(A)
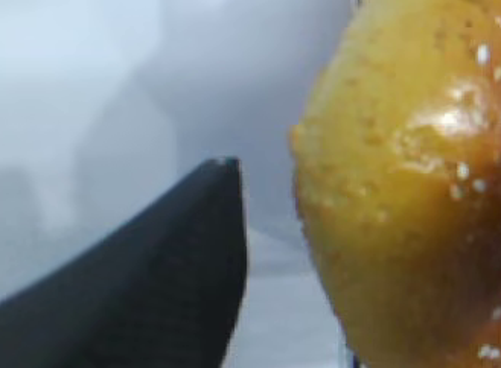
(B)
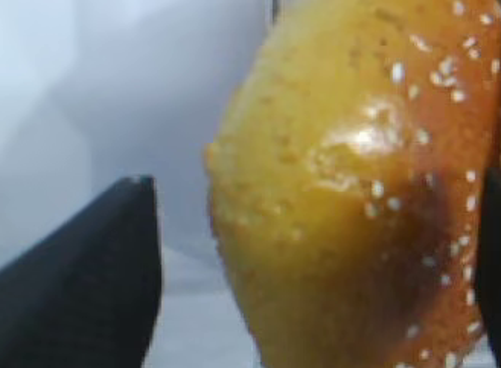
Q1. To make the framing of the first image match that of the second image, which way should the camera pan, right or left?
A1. Right

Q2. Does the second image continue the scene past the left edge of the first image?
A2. No

